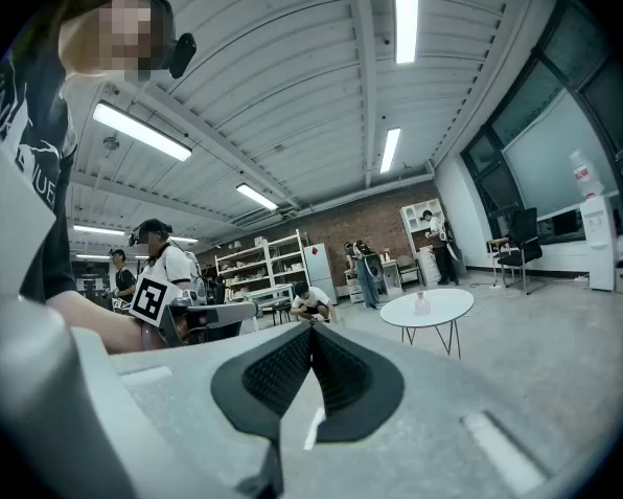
In three-dimensional space, how far apart are the spot at (461, 231) and the spot at (205, 186), in feet?
=> Approximately 18.1 ft.
Report the depth value at the spot at (456, 211). [feet]
=> Approximately 9.2 ft.
Is the spot at (227, 258) at less than 30 ft from the camera? Reply YES or NO.
=> YES.
Let me check the distance from the spot at (378, 228) to the spot at (227, 258). [feet]
=> Approximately 14.6 ft.
Depth estimate for the spot at (261, 152), please. [feet]
=> Approximately 7.0 ft.
How far apart are the spot at (456, 211) and the spot at (387, 244) in real space, point to point, in feet?
=> Approximately 6.1 ft.
Find which of the spot at (387, 244) and the spot at (205, 186) lies farther from the camera.
=> The spot at (387, 244).
Taking 4 ft as the threshold, is the spot at (461, 231) beyond it from the camera? Reply YES or NO.
=> YES.
